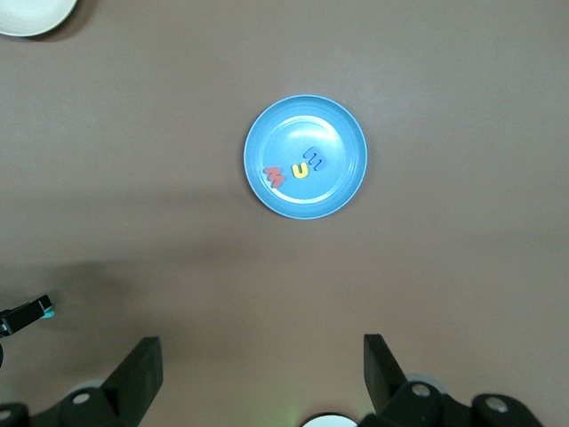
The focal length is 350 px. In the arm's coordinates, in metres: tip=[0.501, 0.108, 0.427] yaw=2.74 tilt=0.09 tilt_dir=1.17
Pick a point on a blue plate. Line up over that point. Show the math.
Blue plate: at (305, 157)
Going straight down, the gripper lands at: (277, 199)
Gap right in the picture ≈ 0.048 m
Gap up in the picture ≈ 0.067 m
Picture right, in the arm's axes = (cos(yaw), sin(yaw)) = (cos(2.74), sin(2.74)) = (-0.920, 0.391)
Picture up, in the arm's axes = (-sin(yaw), cos(yaw)) = (-0.391, -0.920)
Move = gap right × picture right + gap up × picture up = 0.048 × (-0.920, 0.391) + 0.067 × (-0.391, -0.920) = (-0.070, -0.043) m
Target = tip + move = (0.501, 0.108) + (-0.070, -0.043) = (0.431, 0.065) m
Distance to move = √((-0.070)² + (-0.043)²) = 0.082 m
Lined up before the move (within 0.02 m)? 0.082 ≥ 0.02, so no
